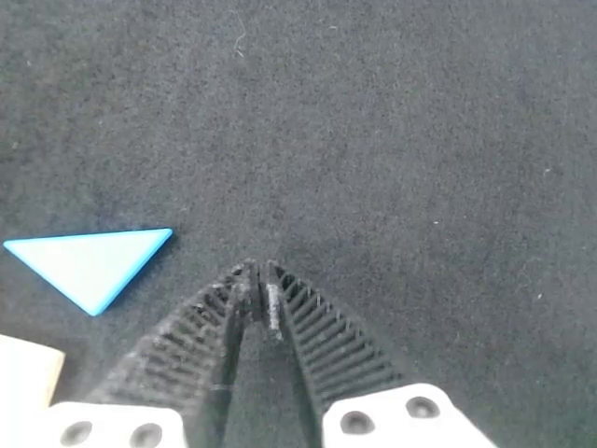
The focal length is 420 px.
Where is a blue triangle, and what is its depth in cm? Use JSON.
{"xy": [94, 264], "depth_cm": 12.8}
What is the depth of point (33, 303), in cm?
13.1
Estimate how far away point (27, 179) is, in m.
0.134
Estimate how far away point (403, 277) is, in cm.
15.2
